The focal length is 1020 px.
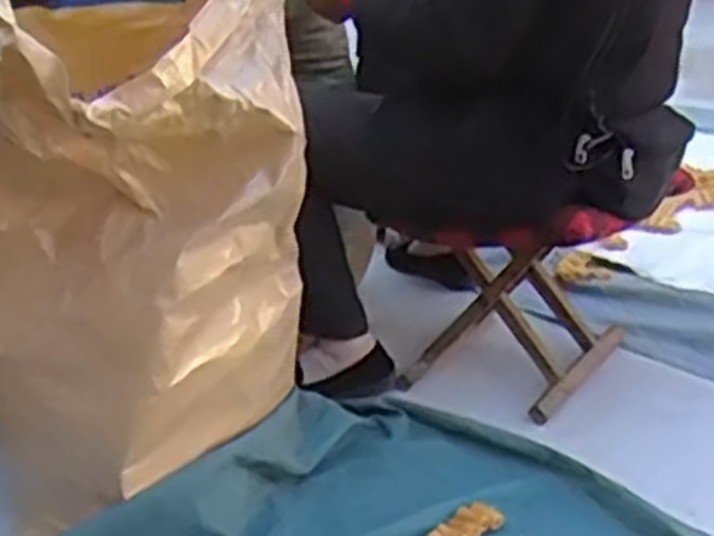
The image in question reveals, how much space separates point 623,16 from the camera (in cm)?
131.4

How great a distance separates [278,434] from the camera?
1368 mm

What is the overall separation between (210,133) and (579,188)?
1.741 ft

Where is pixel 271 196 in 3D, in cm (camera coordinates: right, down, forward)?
(-9.9, -8.4, 117.9)

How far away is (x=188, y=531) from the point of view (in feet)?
3.96

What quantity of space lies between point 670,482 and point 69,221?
2.730 ft

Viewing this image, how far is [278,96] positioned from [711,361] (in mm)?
933

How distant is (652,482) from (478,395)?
30.7cm

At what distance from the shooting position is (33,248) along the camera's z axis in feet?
3.95

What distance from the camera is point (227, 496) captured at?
4.161ft

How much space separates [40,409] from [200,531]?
0.831 feet

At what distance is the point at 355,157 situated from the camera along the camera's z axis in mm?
1364

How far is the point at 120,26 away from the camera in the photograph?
129.5 centimetres

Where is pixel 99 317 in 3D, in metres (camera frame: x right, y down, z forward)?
(-0.290, 0.055, 1.132)

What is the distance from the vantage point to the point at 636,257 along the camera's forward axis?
2.06 m

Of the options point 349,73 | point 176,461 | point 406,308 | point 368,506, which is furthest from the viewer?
point 406,308

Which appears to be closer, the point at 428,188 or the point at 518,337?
the point at 428,188

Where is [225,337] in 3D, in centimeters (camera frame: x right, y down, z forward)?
(-16.2, 8.6, 125.6)

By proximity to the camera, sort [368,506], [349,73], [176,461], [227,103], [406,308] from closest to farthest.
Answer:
[227,103]
[176,461]
[368,506]
[349,73]
[406,308]

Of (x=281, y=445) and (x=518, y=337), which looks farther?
(x=518, y=337)

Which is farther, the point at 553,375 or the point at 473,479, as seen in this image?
the point at 553,375

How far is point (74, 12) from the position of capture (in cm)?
126.8

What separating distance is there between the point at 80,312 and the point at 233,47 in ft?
1.12
